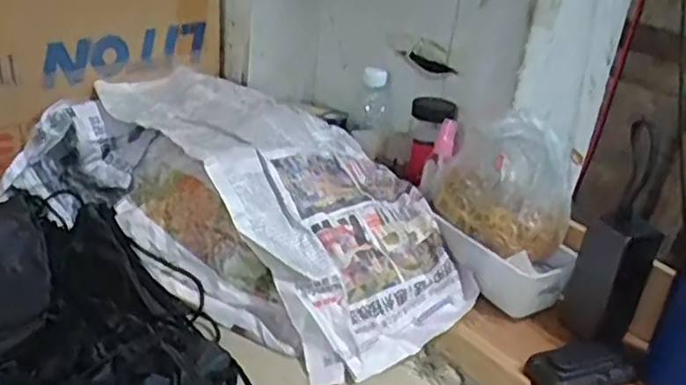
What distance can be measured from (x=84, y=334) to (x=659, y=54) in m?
1.224

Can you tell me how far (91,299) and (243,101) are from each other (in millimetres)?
279

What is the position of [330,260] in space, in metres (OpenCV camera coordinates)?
(-0.012, 0.066, 0.650)

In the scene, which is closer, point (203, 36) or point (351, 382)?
point (351, 382)

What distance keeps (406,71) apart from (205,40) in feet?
0.891

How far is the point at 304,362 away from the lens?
2.018 ft

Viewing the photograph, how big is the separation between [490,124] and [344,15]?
0.299 meters

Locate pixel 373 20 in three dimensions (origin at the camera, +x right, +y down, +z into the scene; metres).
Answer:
(0.040, -0.227, 0.889)

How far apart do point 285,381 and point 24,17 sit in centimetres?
47.8

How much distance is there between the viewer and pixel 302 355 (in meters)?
0.620

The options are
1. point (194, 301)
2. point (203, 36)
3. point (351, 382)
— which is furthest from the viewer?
point (203, 36)

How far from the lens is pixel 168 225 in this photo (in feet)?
2.260

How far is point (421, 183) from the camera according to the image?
795mm

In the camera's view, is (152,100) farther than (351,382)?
Yes

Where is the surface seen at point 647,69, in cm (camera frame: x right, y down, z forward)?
(65.1, -26.4, 143.9)

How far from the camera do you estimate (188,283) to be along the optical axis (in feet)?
2.199

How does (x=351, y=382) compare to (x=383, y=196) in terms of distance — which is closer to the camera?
(x=351, y=382)

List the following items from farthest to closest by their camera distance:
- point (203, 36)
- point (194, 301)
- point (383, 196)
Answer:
point (203, 36)
point (383, 196)
point (194, 301)

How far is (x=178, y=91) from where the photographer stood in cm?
81.2

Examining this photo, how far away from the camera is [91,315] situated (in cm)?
63.1

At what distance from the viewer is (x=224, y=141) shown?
687 millimetres

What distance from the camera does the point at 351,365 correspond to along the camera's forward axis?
24.01 inches

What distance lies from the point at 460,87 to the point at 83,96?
1.469 feet
